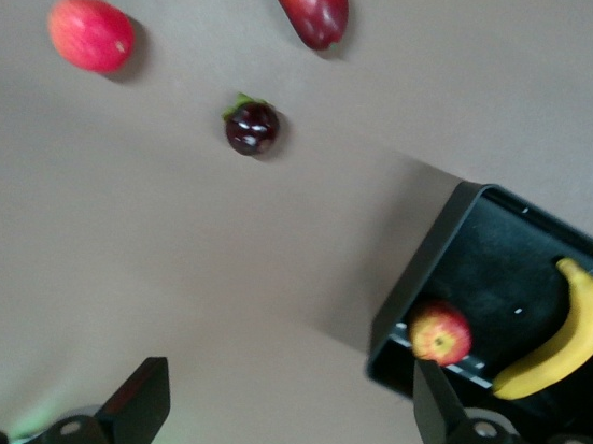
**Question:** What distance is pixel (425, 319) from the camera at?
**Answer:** 46.3cm

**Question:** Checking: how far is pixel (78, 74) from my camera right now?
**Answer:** 50.9cm

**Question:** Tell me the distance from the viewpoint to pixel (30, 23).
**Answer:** 50.2cm

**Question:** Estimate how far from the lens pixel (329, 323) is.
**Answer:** 54.4cm

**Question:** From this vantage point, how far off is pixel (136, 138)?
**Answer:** 51.8cm

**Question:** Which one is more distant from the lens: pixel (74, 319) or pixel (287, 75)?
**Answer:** pixel (74, 319)

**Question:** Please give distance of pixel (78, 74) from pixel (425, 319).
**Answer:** 50.0cm

